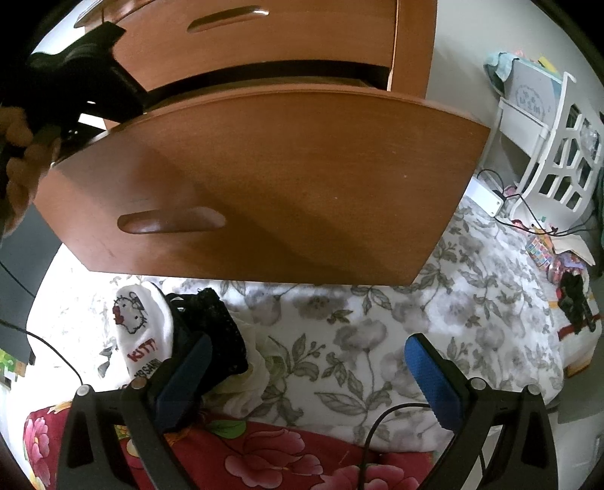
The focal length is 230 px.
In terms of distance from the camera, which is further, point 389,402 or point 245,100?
point 389,402

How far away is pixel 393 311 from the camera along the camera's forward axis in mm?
298

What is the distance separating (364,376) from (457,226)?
1.147ft

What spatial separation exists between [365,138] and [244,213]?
7.8cm

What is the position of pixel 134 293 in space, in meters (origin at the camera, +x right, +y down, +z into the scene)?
(-0.146, 0.024, 0.159)

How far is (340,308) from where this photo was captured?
0.992 feet

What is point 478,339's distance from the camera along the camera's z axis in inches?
10.33

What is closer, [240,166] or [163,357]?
[240,166]

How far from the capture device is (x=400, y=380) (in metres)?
0.24

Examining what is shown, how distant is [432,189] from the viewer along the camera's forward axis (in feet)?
0.35

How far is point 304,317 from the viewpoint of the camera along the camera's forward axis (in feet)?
0.97

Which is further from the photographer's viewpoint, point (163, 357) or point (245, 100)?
point (163, 357)

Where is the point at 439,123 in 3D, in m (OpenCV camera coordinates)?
(0.060, -0.064, 0.077)

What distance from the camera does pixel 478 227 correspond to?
39.5cm

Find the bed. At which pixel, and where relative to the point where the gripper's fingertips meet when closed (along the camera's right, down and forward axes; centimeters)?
(434, 320), offset (18.1, 4.3, 15.6)

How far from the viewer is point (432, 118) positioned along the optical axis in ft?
0.25

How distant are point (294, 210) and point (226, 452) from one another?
17.5 cm

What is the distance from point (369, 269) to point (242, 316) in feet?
0.64
